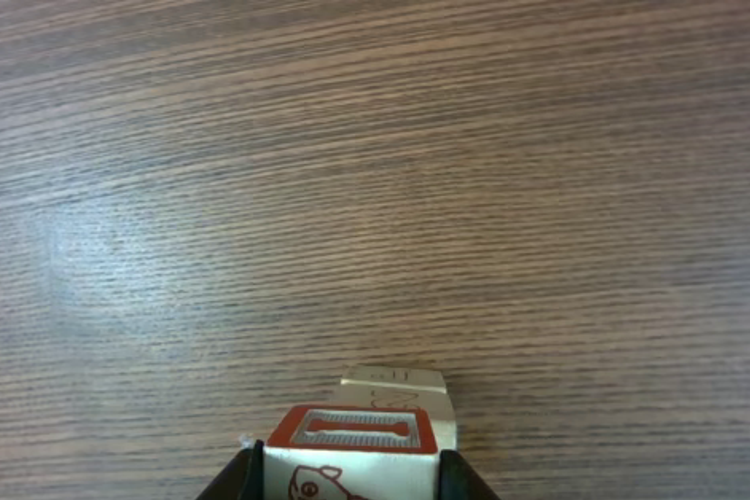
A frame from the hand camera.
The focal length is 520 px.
Q1. Does the gripper lie to the left of the pale cube seen at <400, 381>? (yes/no)
A1. yes

Q2. Toward the red cube seen at <359, 427>: does the pale cube seen at <400, 381> go closer to the camera or farther from the camera?
A2. closer

